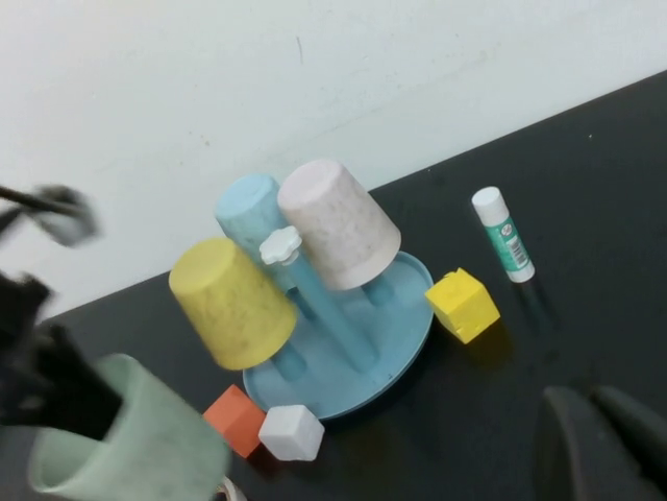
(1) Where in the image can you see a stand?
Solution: (413, 330)
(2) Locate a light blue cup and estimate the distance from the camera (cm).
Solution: (245, 208), 42 cm
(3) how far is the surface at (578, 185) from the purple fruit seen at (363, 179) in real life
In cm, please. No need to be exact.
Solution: Not in the image.
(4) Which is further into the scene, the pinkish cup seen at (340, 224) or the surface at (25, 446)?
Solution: The surface at (25, 446).
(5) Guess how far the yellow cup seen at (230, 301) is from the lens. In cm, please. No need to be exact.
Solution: 36 cm.
